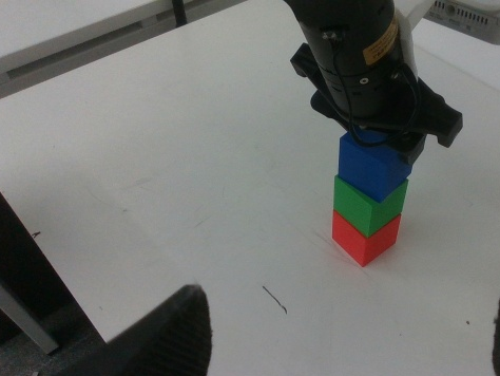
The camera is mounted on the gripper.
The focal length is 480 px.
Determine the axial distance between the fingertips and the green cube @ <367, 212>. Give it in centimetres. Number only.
30.9

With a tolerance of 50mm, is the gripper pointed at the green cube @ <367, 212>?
no

